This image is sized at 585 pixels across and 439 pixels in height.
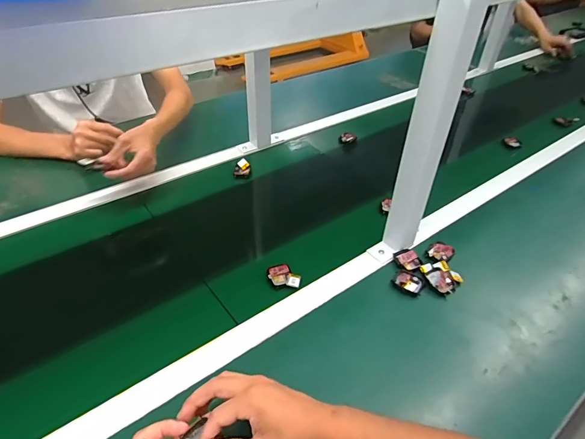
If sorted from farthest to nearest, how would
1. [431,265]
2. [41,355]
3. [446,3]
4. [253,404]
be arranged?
[41,355], [431,265], [446,3], [253,404]

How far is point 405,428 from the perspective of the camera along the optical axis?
374 millimetres

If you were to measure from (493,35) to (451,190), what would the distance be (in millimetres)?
592

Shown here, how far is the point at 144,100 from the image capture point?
3.597 feet

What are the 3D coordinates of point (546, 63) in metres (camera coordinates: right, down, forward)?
(0.798, -0.491, 1.199)

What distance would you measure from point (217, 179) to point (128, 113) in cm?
43.7

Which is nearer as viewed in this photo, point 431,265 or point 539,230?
point 431,265

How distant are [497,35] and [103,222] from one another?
4.028ft

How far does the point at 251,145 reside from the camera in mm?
892

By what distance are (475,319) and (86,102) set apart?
3.280ft

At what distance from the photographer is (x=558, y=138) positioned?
98.6cm

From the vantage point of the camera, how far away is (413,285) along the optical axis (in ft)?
1.885

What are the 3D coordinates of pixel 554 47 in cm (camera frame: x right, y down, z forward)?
(86.8, -56.8, 126.5)

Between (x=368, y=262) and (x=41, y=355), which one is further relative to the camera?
(x=41, y=355)

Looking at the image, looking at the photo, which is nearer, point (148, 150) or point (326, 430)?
point (326, 430)

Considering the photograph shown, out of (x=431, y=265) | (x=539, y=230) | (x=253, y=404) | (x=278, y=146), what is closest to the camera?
(x=253, y=404)

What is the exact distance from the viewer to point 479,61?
1.251 metres

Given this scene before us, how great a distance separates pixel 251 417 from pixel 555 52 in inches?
59.15

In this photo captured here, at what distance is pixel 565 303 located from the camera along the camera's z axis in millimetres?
560

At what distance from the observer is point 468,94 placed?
115.4cm

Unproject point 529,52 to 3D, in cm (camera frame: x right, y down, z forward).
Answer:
(88.3, -62.1, 141.8)

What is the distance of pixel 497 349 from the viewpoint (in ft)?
1.670

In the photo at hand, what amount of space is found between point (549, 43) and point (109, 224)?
4.864ft
